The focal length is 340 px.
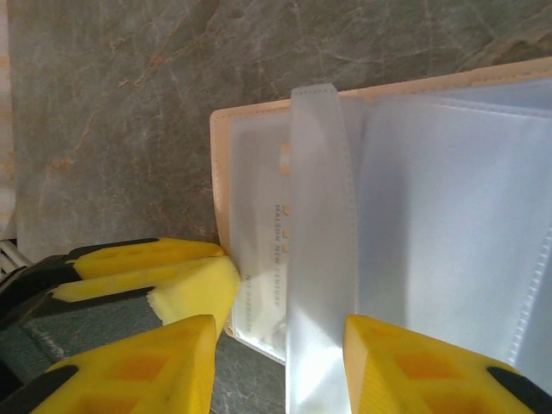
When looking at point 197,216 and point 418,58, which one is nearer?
point 418,58

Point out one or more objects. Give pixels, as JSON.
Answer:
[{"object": "clear sleeve", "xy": [319, 216]}]

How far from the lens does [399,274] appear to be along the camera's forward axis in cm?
9.5

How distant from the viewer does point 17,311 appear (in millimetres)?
110

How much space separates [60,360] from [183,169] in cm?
10.3

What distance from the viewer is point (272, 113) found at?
0.407ft

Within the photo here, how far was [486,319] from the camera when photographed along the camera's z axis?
0.277 ft

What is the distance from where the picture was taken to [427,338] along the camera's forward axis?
0.07 metres

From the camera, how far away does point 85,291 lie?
114 millimetres

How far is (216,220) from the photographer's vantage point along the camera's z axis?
161 mm

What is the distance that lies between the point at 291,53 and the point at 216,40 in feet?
0.16

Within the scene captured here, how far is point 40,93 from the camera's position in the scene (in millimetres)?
329

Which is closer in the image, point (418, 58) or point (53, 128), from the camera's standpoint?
point (418, 58)

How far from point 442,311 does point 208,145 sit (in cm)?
12.3

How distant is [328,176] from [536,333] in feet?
0.20

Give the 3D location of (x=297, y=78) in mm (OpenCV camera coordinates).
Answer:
(7, -48, 128)

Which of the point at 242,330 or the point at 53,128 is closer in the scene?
the point at 242,330

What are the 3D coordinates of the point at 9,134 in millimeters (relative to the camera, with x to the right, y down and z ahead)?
(-378, -98, 469)
